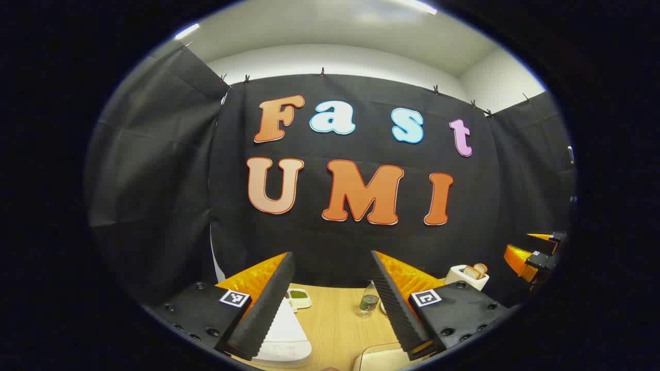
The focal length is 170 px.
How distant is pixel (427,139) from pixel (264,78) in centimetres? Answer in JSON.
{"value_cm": 112.8}

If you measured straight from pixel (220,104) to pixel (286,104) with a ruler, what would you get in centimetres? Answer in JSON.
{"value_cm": 53.8}

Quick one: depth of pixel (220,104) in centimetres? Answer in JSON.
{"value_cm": 82.2}

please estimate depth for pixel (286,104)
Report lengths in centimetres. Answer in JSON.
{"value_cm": 80.3}

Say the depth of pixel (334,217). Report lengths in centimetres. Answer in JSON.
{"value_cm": 72.4}

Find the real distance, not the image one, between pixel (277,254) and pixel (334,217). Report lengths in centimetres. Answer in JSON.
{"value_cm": 39.6}

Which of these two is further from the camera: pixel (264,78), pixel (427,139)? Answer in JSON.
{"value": "pixel (264,78)"}

